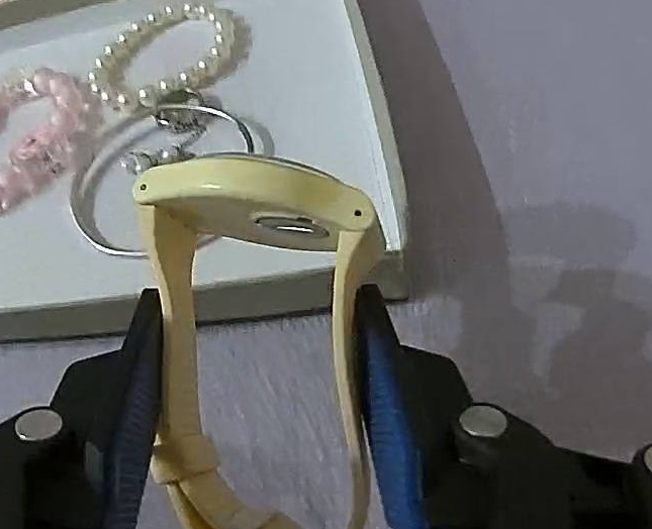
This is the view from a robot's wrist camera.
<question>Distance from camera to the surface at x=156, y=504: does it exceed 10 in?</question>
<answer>no</answer>
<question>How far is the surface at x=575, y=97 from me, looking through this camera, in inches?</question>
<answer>8.9 in</answer>
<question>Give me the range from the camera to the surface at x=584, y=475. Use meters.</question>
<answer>0.079 m</answer>
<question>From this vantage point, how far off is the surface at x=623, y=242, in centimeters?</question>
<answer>19.0 cm</answer>
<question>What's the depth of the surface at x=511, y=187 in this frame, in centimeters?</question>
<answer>20.8 cm</answer>
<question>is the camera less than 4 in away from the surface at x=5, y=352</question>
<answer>no</answer>
